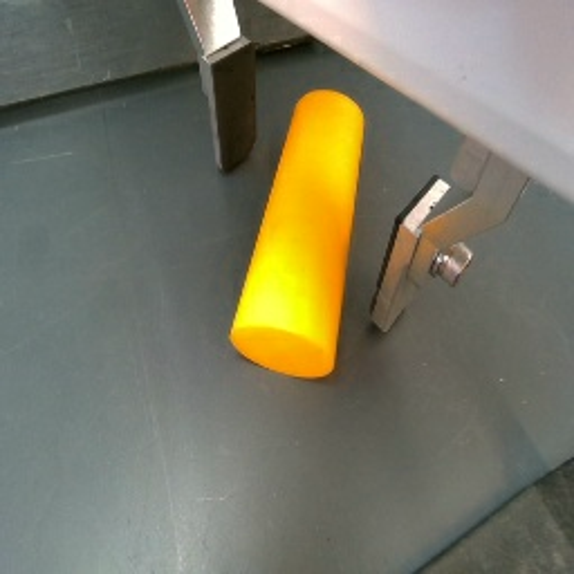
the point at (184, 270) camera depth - 14.3 cm
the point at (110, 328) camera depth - 13.0 cm
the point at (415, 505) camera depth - 10.6 cm
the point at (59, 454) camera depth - 11.0 cm
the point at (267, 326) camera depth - 10.6 cm
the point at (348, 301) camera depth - 13.8 cm
